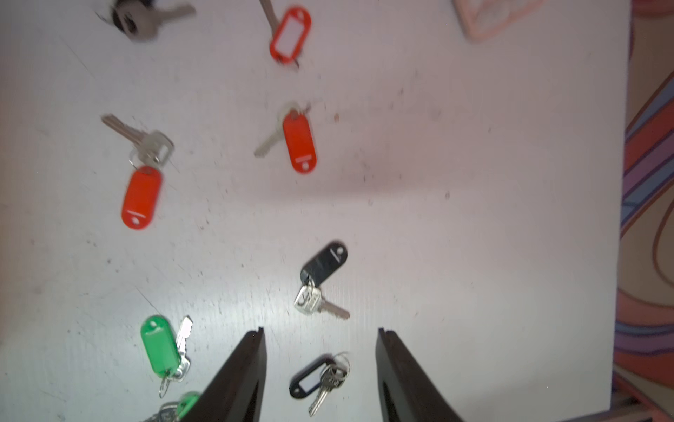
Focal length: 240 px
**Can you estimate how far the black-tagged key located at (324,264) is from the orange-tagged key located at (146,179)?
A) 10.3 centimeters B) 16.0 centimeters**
B

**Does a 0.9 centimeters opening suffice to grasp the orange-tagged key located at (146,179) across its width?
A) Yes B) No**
B

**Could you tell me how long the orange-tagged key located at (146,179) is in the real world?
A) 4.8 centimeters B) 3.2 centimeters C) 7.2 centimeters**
A

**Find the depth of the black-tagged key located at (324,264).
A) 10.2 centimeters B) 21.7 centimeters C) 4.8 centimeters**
B

